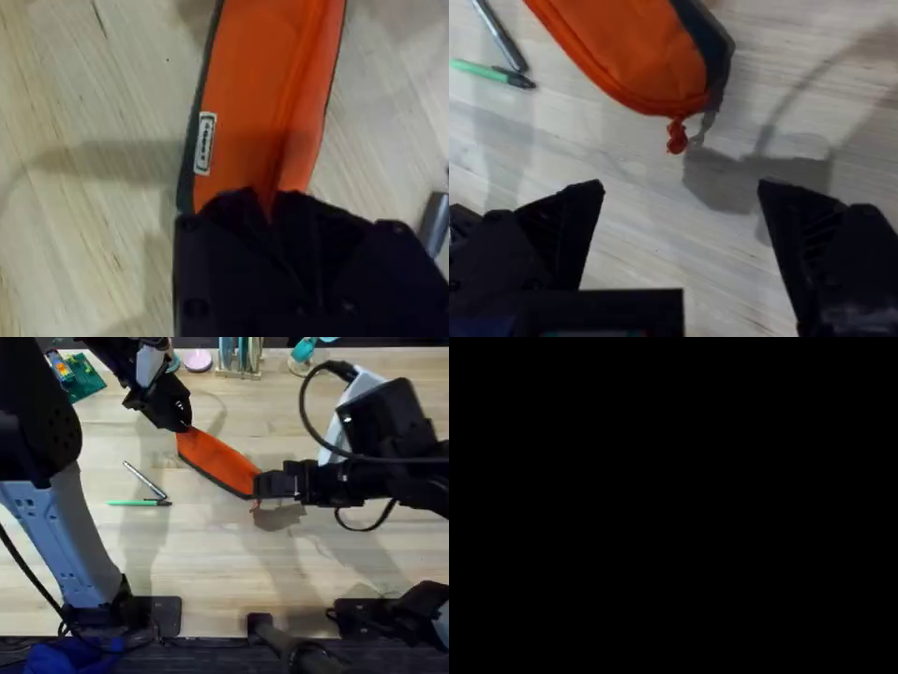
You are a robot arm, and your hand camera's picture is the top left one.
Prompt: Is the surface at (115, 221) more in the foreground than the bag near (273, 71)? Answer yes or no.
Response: no

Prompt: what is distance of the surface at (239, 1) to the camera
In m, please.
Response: 0.238 m

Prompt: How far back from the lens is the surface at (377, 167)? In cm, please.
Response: 30.7 cm

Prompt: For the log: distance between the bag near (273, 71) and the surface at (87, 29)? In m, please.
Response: 0.154 m

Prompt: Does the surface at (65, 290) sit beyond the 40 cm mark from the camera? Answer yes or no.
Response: no

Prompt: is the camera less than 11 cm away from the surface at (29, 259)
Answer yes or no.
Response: no

